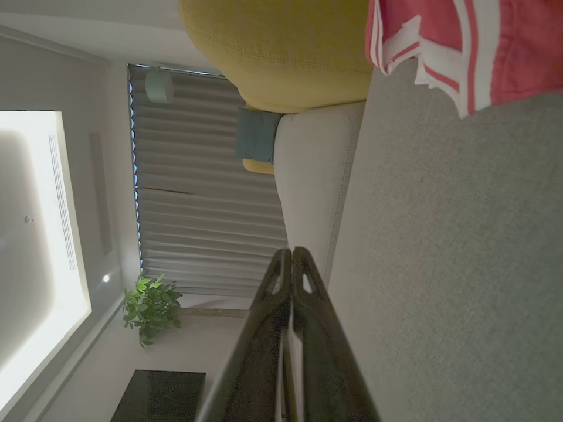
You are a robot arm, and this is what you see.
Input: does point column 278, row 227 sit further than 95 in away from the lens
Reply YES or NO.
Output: YES
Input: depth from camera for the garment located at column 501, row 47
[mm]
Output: 112 mm
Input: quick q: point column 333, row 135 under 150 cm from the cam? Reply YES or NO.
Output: YES
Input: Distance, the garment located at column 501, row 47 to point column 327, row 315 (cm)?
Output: 12 cm
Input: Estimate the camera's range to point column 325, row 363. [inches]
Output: 2 in
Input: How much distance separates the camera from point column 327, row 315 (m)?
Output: 0.07 m
